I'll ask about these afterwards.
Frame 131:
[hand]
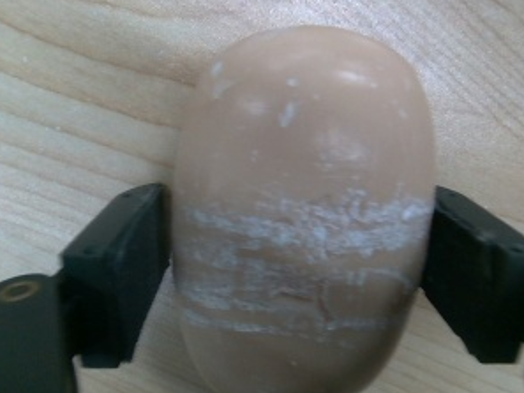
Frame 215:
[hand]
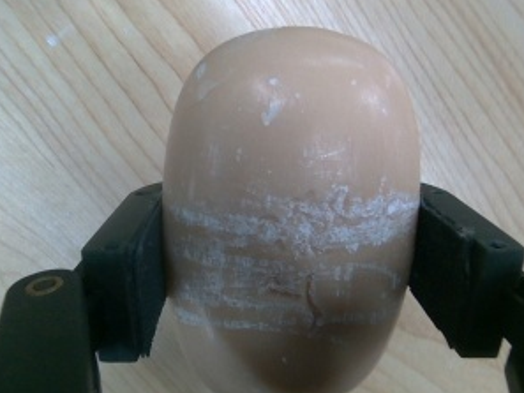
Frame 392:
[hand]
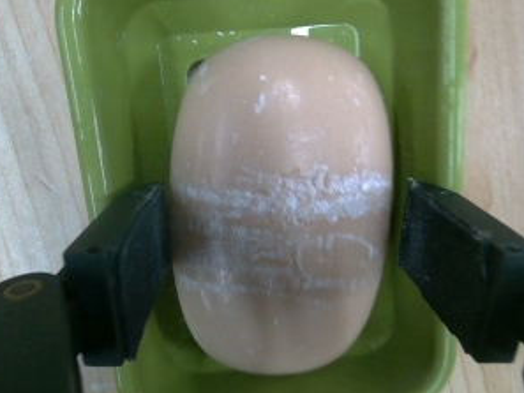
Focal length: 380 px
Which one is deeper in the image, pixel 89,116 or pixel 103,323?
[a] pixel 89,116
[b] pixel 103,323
a

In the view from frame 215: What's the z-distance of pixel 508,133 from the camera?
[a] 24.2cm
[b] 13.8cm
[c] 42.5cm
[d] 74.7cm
b

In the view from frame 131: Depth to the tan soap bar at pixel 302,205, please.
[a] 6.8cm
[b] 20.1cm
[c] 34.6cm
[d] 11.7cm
a

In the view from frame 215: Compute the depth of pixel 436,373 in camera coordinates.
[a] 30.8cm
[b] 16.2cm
b

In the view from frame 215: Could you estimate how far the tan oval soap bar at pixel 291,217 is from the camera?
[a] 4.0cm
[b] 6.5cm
b

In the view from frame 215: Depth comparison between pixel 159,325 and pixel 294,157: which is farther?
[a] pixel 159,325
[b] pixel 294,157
a

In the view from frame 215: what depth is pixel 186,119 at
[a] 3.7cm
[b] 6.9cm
b

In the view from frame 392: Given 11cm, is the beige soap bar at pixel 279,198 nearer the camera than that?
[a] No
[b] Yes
b

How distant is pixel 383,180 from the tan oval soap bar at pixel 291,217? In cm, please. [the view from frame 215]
1.6cm

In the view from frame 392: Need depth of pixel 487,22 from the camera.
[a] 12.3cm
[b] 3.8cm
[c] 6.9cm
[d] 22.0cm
a

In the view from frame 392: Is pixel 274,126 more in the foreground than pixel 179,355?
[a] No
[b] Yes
b

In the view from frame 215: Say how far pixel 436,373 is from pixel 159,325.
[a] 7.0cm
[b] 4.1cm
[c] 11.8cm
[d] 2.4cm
c

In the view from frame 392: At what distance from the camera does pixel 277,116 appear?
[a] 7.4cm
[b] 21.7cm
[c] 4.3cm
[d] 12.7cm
a

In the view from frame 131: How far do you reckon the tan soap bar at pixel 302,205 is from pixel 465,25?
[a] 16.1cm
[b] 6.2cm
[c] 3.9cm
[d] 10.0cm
b

